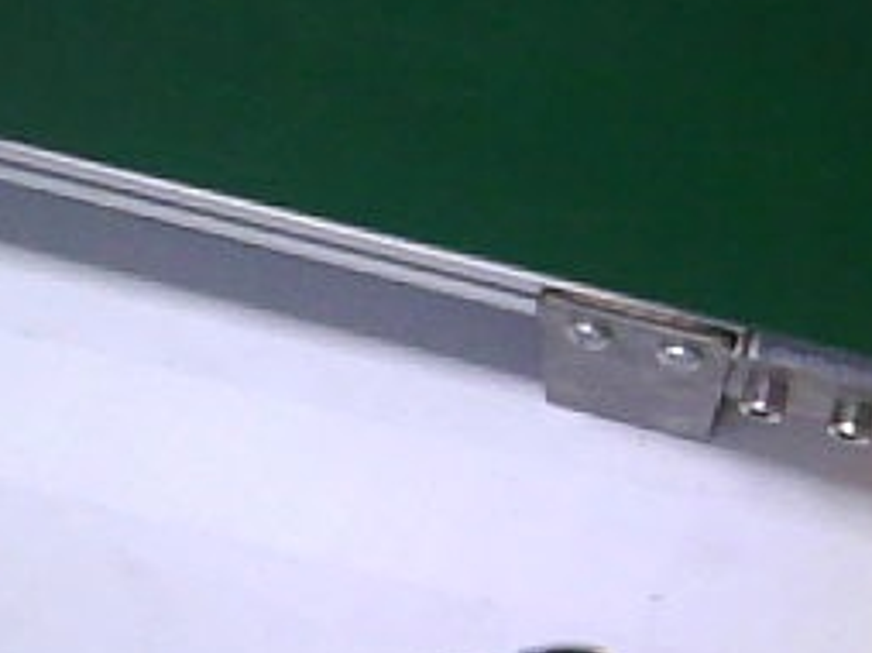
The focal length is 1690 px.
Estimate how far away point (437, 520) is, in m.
0.33
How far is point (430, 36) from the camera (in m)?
0.29
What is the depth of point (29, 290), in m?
0.35
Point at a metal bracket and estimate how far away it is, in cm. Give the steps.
Pixel: (629, 362)
Edge pixels: (539, 340), (726, 387)
Span in pixels = sqrt((726 - 539)^2 + (387 - 340)^2) = 193 px
Physical span: about 3.4 cm
Depth = focal length * physical span / span in pixels = 1690 * 3.4 / 193 = 29.8 cm
